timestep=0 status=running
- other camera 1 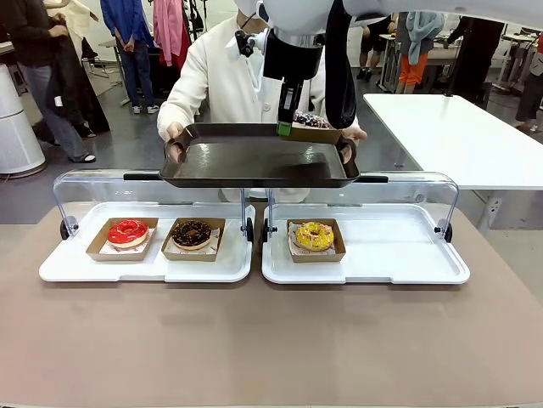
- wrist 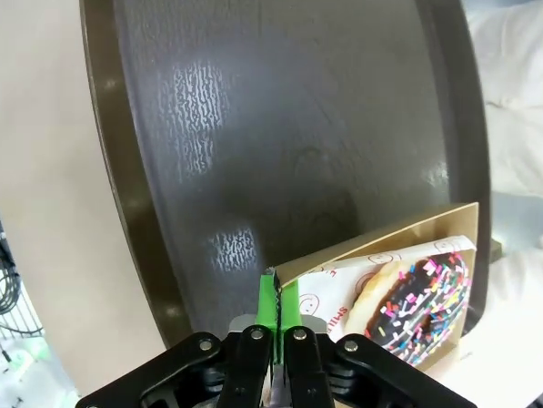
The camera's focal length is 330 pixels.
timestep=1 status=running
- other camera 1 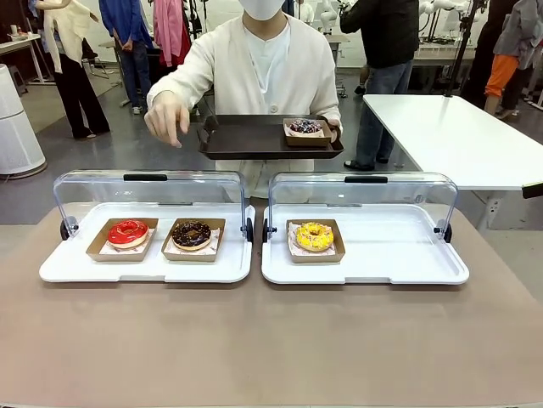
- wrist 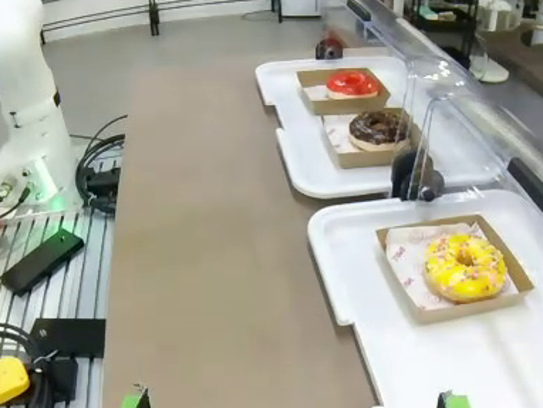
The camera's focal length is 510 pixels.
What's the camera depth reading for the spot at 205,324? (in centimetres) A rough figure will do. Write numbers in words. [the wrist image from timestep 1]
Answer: fifty-two centimetres
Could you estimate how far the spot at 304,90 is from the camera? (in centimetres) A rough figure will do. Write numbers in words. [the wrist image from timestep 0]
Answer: twenty-four centimetres
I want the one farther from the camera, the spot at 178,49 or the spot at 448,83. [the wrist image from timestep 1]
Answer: the spot at 178,49
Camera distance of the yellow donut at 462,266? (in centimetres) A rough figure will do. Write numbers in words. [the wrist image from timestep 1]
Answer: fifty-two centimetres
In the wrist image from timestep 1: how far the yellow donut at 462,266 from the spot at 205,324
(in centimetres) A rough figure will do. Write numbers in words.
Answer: twenty-eight centimetres
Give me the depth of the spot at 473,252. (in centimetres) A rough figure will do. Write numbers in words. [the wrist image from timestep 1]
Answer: fifty-four centimetres
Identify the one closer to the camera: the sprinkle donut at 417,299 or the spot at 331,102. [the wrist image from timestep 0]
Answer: the sprinkle donut at 417,299
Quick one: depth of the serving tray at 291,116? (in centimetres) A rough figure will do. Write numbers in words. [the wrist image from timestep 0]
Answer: twenty-four centimetres
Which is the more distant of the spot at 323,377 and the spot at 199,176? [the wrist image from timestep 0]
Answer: the spot at 199,176
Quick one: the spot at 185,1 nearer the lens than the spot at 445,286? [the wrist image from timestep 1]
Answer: no
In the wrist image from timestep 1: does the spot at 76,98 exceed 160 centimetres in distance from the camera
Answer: yes
